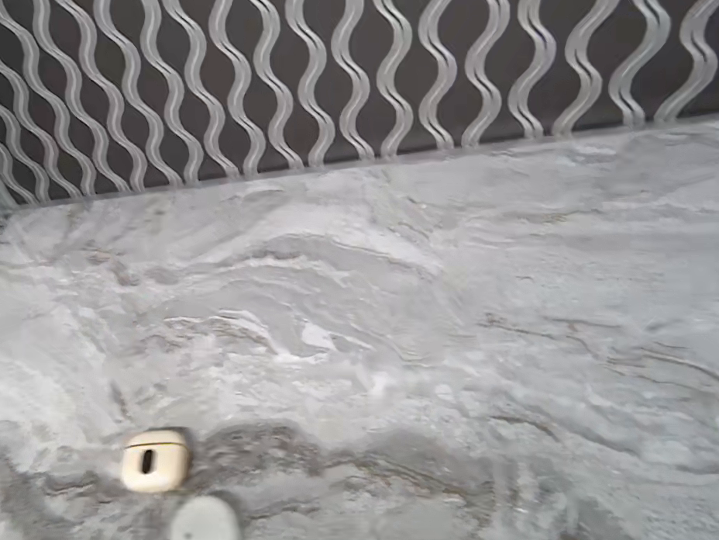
<question>How far does the camera sit from the cream case located at <154, 461>?</question>
<answer>356 mm.</answer>
<question>Distance, the cream case located at <154, 461> to the spot at <706, 223>?</question>
<answer>453 mm.</answer>
<question>Find the distance between the spot at <256, 367> and the camera.</question>
<answer>438 mm.</answer>
